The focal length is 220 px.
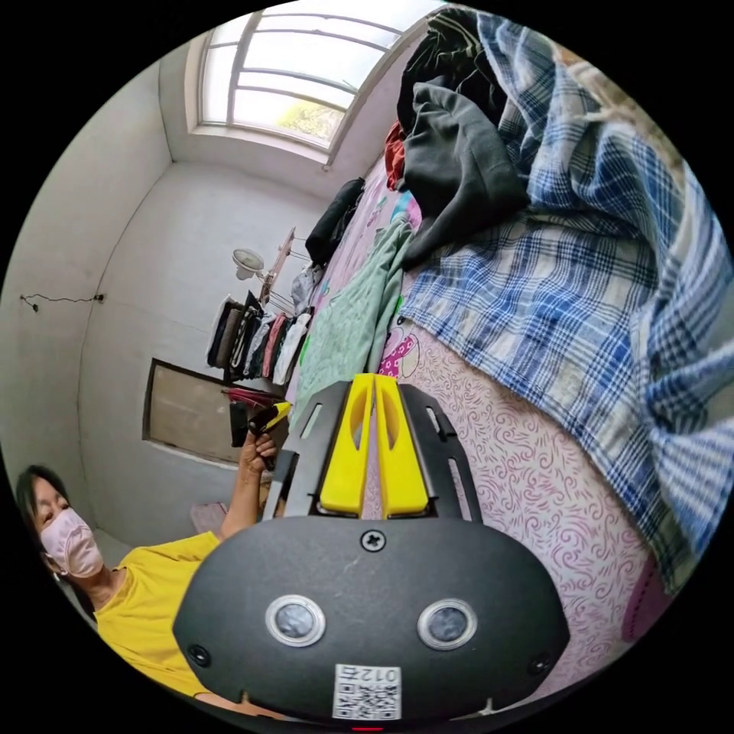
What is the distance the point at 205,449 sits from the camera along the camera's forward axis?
7.602 feet

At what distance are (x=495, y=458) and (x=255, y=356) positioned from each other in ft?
4.917

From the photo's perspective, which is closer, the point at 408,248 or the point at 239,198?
the point at 408,248

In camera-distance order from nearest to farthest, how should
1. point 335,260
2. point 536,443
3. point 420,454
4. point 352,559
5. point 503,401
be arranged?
1. point 352,559
2. point 420,454
3. point 536,443
4. point 503,401
5. point 335,260

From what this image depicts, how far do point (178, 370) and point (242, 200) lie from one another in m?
2.404

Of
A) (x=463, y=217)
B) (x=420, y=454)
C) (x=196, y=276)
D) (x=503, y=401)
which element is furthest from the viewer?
(x=196, y=276)

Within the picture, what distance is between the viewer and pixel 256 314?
4.438 feet

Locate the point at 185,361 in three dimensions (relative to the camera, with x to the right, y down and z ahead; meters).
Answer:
(-2.199, -0.158, 2.110)

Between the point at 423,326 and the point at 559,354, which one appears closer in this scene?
the point at 559,354

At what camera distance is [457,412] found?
0.157 metres

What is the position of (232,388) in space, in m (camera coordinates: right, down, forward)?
(-1.649, 0.173, 2.411)

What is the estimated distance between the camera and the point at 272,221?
229.4cm

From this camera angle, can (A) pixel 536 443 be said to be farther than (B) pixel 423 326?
No

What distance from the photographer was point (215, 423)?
2351 mm

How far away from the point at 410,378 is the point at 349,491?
0.165m

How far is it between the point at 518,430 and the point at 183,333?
3.062m

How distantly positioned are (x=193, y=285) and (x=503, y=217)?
3.076 meters

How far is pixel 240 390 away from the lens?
7.772 ft

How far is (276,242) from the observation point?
2360mm

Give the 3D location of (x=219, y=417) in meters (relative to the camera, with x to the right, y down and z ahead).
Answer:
(-1.848, 0.556, 2.366)

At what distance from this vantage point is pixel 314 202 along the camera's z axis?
8.037 ft

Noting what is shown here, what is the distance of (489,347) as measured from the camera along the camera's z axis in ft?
0.476

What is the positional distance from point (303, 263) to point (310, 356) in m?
2.177
